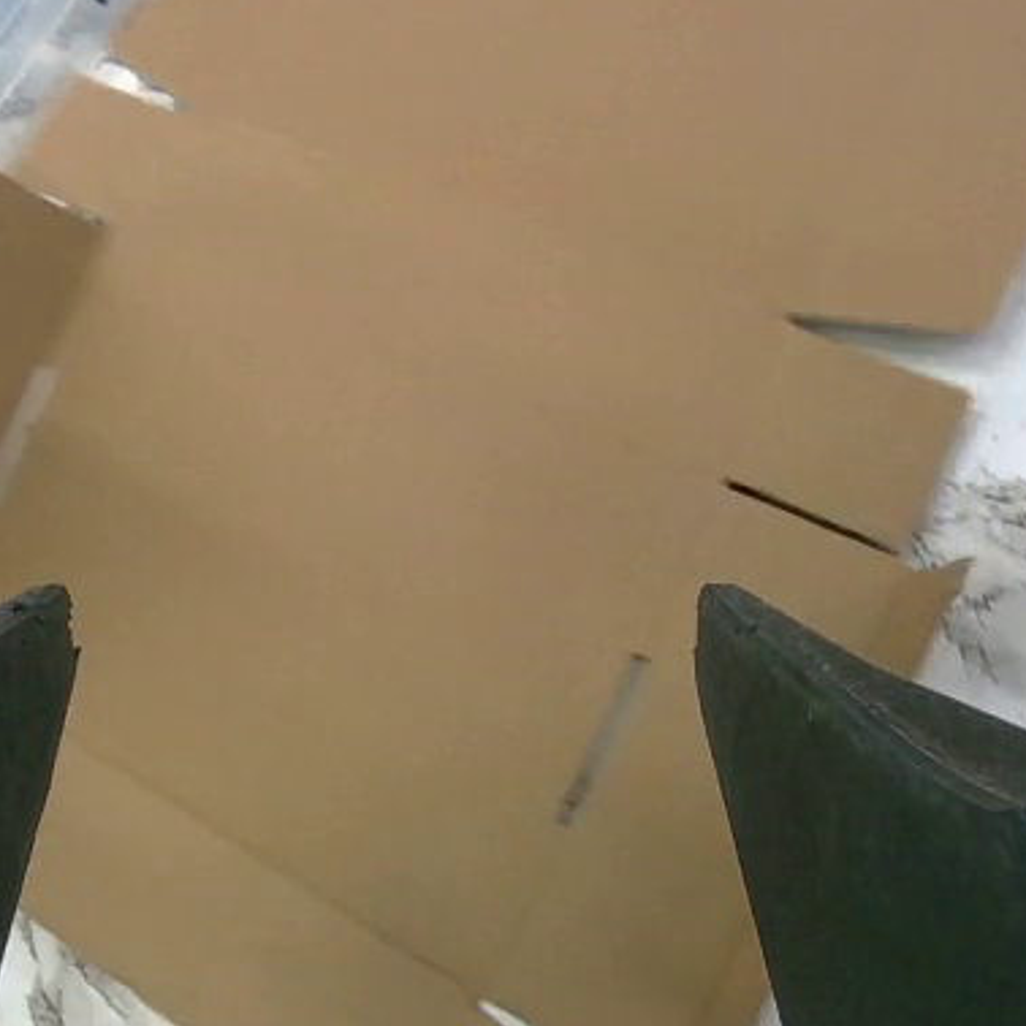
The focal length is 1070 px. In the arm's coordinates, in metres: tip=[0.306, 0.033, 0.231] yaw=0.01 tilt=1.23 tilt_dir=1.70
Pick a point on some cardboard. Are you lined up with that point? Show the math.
Cardboard: pixel (441, 381)
Where the gripper would land if it went straight down: (620, 746)
Offset right in the image ≈ -0.058 m
Offset up in the image ≈ 0.138 m
Image right, in the arm's axes = (cos(yaw), sin(yaw)) = (cos(0.01), sin(0.01)) = (1.000, 0.010)
Image up, in the arm's axes = (-sin(yaw), cos(yaw)) = (-0.010, 1.000)
Move = offset right * image right + offset up * image up = -0.058 * (1.000, 0.010) + 0.138 * (-0.010, 1.000) = (-0.059, 0.137) m
Goal = tip + move = (0.306, 0.033) + (-0.059, 0.137) = (0.247, 0.170) m
Length of the move = sqrt((-0.059)^2 + 0.137^2) = 0.149 m
Lined up (within 0.02 m)? 0.149 >= 0.02, so no
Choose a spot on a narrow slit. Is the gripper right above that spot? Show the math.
Narrow slit: pixel (633, 679)
Where the gripper would land if it went straight down: (620, 746)
Offset right in the image ≈ 0.006 m
Offset up in the image ≈ 0.021 m
Image right, in the arm's axes = (cos(yaw), sin(yaw)) = (cos(0.01), sin(0.01)) = (1.000, 0.010)
Image up, in the arm's axes = (-sin(yaw), cos(yaw)) = (-0.010, 1.000)
Move = offset right * image right + offset up * image up = 0.006 * (1.000, 0.010) + 0.021 * (-0.010, 1.000) = (0.006, 0.021) m
Goal = tip + move = (0.306, 0.033) + (0.006, 0.021) = (0.312, 0.054) m
Length of the move = sqrt(0.006^2 + 0.021^2) = 0.022 m
Lined up (within 0.02 m)? 0.022 >= 0.02, so no
